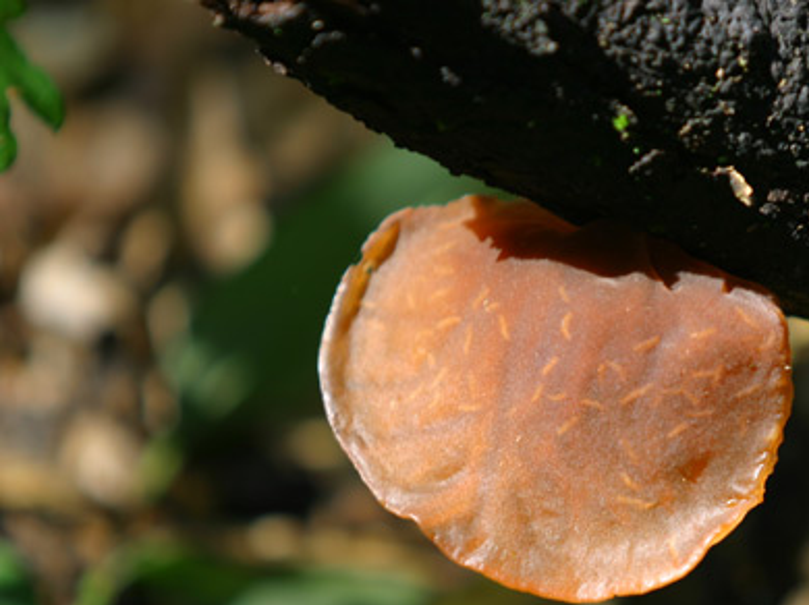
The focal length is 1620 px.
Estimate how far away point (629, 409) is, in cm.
13.9
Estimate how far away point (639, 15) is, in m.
0.129
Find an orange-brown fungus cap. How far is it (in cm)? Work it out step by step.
Position in the image: (554, 392)
Endpoints: (330, 318), (770, 467)
Apparent size = √((770 - 330)² + (467 - 318)²) = 465 px
True size ≈ 4.0 cm
Distance from the camera = focal length × true size / apparent size = 1620 × 4.0 / 465 = 13.9 cm
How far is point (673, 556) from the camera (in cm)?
13.9
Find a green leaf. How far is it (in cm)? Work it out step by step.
Position in the image: (285, 301)
Endpoints: (152, 487), (405, 152)
Apparent size = √((405 - 152)² + (487 - 152)²) = 420 px
True size ≈ 6.5 cm
Distance from the camera = focal length × true size / apparent size = 1620 × 6.5 / 420 = 25.1 cm
